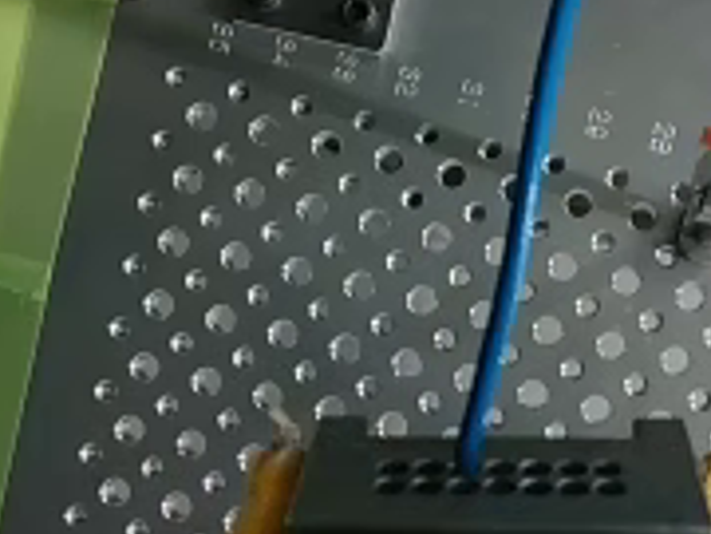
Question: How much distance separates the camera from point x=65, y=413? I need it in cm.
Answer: 38.3 cm

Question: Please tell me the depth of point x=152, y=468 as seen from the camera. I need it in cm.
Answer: 37.8 cm

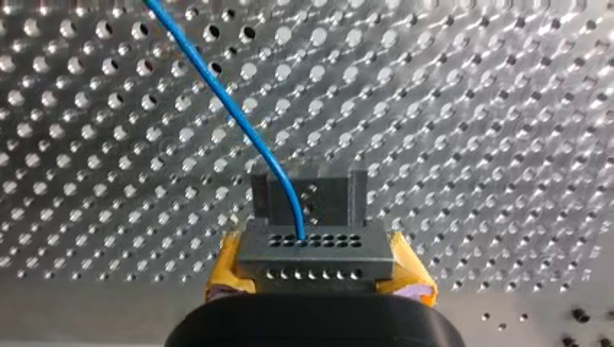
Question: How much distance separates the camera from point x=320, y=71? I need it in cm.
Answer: 25.5 cm

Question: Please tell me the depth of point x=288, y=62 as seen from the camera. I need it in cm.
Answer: 25.3 cm

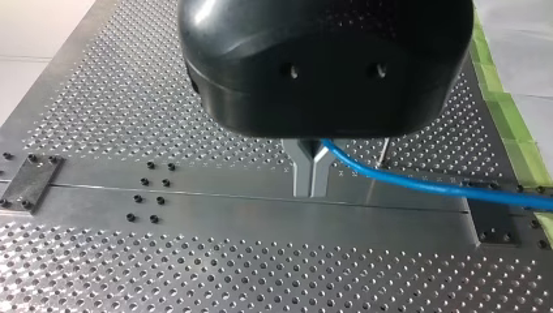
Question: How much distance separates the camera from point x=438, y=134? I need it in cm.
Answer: 63.0 cm

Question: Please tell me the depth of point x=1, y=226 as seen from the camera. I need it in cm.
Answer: 50.6 cm

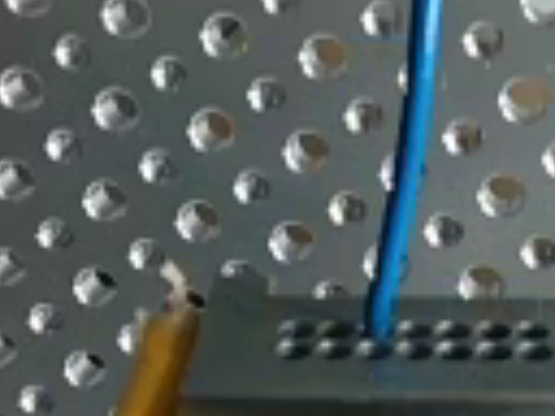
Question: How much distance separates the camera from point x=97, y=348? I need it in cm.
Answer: 28.8 cm

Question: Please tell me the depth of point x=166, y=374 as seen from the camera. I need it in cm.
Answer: 13.0 cm

